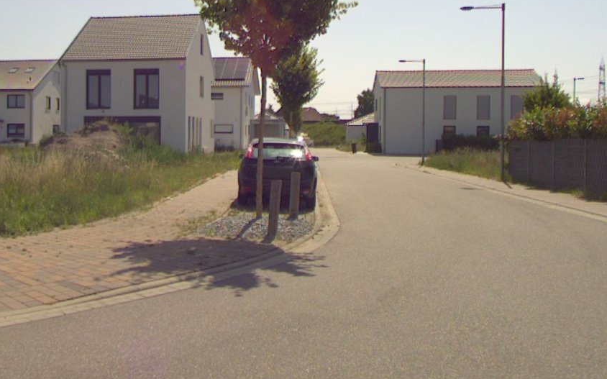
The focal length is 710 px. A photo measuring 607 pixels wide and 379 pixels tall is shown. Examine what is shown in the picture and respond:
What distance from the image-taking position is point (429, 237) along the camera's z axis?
11759 millimetres

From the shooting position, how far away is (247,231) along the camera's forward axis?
37.2 feet

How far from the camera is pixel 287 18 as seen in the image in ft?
37.7

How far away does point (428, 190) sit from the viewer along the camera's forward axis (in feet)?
69.3

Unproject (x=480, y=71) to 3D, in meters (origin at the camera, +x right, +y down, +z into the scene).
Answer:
(16.24, -10.82, 71.96)

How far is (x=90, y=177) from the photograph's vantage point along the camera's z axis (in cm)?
1549

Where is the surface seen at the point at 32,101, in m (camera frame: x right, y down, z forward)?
(-26.87, -8.43, 67.40)

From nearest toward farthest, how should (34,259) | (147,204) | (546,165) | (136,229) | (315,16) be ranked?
(34,259)
(136,229)
(315,16)
(147,204)
(546,165)

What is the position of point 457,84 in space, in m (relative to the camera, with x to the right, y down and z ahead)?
(13.54, -9.27, 68.81)

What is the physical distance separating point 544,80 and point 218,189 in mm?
44025

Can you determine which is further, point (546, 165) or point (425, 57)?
point (425, 57)

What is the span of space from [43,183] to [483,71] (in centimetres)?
6273

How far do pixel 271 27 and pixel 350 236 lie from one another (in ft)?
11.7

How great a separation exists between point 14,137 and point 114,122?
37172 mm

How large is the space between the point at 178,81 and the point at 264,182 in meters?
31.0

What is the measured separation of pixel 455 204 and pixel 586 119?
5.80 meters

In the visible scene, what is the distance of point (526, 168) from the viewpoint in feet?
89.9

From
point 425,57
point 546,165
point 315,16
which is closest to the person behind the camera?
point 315,16

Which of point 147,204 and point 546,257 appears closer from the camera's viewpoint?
point 546,257

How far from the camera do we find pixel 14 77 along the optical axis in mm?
68786

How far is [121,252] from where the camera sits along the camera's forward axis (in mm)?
9157

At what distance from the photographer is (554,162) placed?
24.5m

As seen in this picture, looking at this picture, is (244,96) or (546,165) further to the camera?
(244,96)
